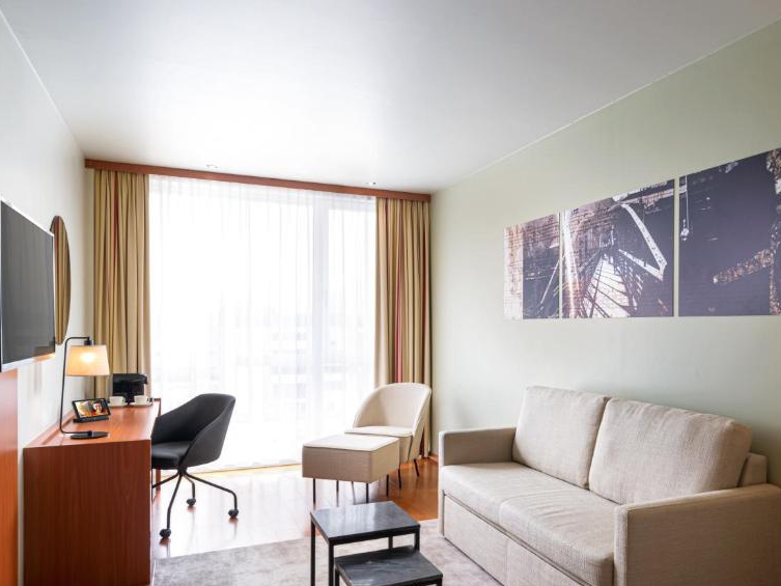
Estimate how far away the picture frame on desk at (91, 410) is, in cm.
411.3
